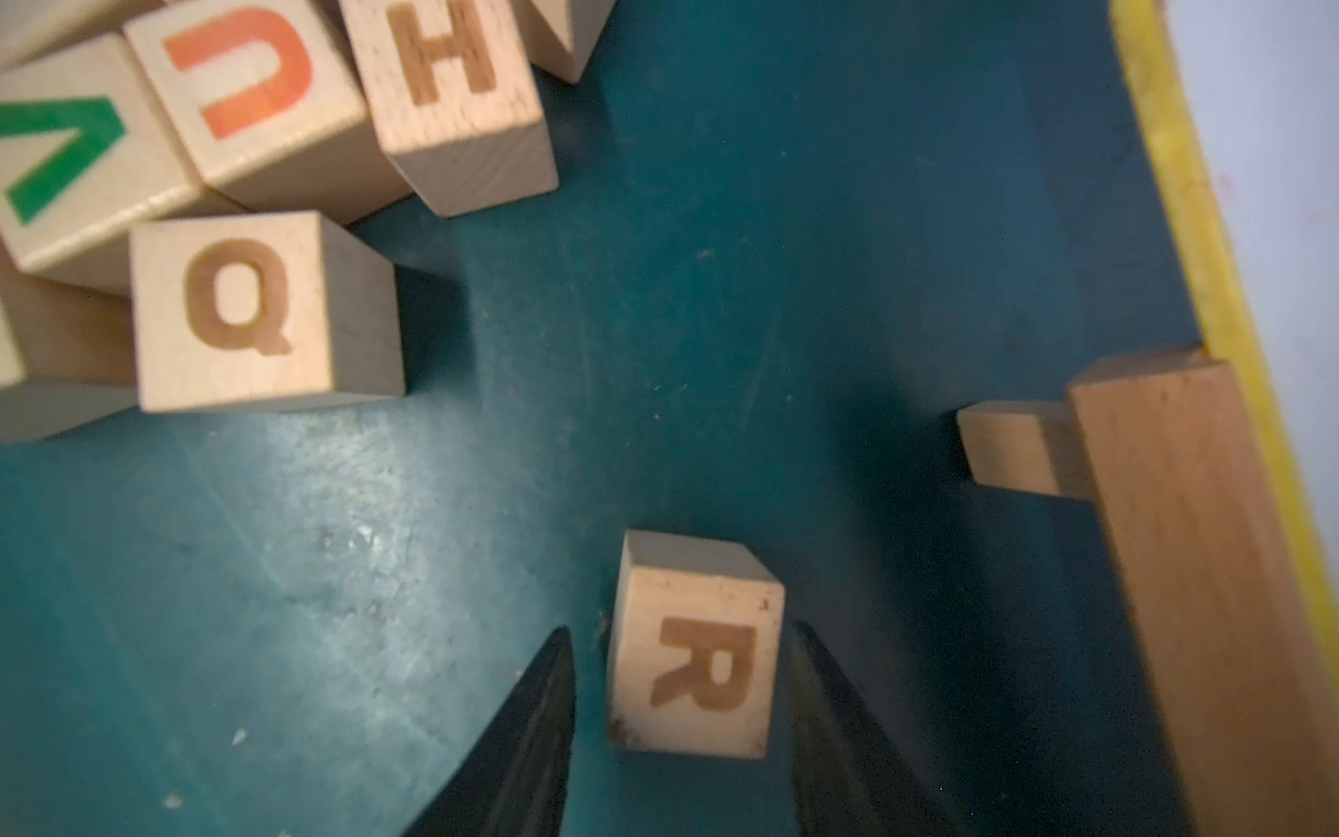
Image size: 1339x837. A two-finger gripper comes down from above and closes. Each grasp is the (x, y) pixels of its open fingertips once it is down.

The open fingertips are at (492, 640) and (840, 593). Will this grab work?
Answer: Yes

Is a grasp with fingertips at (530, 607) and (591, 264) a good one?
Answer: No

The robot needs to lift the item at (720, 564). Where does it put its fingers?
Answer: [[563, 601], [787, 626]]

